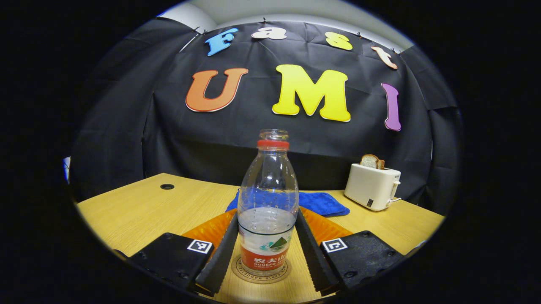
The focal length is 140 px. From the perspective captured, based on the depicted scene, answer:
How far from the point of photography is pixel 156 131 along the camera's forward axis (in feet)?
1.539

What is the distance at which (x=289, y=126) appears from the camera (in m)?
0.454

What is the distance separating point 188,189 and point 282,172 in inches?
15.50

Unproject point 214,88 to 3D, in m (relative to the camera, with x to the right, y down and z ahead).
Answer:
(-0.236, -0.315, 0.472)

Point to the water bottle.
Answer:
(267,211)

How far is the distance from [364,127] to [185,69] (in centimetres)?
92.7

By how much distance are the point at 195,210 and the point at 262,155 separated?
0.901 feet

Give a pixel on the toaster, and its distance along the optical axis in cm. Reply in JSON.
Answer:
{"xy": [371, 186], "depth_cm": 31.2}

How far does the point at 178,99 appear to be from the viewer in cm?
46.4

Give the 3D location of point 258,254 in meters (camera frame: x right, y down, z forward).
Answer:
(-0.011, 0.115, 0.097)

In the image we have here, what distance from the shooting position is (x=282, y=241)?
3.89 inches

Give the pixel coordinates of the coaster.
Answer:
(261, 274)

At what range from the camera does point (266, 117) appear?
45.8 centimetres

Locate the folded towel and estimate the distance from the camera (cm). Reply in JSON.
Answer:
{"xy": [321, 203], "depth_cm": 33.6}

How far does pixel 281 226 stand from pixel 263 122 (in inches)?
16.11

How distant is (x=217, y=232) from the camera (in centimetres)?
8.8

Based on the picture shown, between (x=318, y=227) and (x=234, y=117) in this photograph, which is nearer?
(x=318, y=227)

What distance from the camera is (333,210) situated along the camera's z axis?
0.295 meters

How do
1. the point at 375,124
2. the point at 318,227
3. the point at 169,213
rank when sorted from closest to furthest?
the point at 318,227 < the point at 169,213 < the point at 375,124

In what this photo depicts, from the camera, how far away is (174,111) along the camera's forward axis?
461 mm

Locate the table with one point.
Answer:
(140,211)
